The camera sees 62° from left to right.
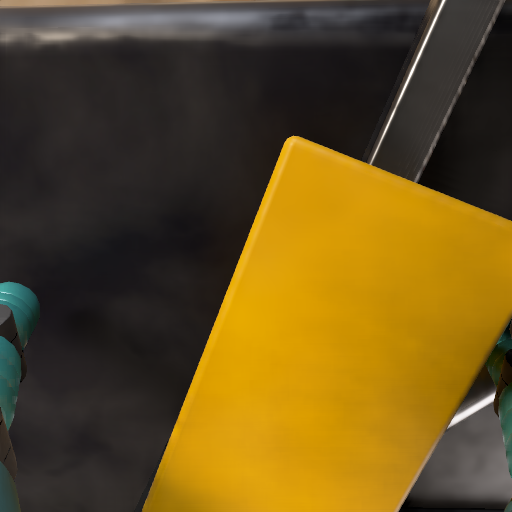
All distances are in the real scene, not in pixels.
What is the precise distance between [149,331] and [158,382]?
0.022m

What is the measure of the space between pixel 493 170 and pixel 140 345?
130mm

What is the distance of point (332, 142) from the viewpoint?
0.125 meters

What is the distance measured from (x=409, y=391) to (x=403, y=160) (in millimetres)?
54

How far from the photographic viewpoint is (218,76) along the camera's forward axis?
12.0 centimetres

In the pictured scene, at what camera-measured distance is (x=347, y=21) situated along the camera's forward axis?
0.115 meters

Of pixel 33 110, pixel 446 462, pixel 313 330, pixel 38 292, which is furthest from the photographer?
pixel 446 462

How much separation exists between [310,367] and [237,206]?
0.210 feet

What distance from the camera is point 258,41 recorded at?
0.383ft

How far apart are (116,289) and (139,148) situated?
0.162ft

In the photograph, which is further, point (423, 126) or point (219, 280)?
point (219, 280)

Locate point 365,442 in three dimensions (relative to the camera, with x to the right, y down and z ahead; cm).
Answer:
(2.3, 3.8, 8.7)

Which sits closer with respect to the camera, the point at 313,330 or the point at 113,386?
the point at 313,330

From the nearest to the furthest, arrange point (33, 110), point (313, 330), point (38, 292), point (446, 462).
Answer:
point (313, 330) < point (33, 110) < point (38, 292) < point (446, 462)

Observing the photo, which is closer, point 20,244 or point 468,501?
point 20,244

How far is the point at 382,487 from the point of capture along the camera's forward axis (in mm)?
89

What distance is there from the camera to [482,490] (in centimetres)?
17.6

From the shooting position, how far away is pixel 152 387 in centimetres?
16.1

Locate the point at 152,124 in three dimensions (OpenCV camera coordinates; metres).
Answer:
(-0.031, -0.039, 0.125)

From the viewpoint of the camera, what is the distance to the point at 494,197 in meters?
0.130

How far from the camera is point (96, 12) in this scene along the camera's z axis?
0.120m

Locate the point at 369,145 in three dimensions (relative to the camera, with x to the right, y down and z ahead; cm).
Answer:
(2.9, -2.9, 11.0)
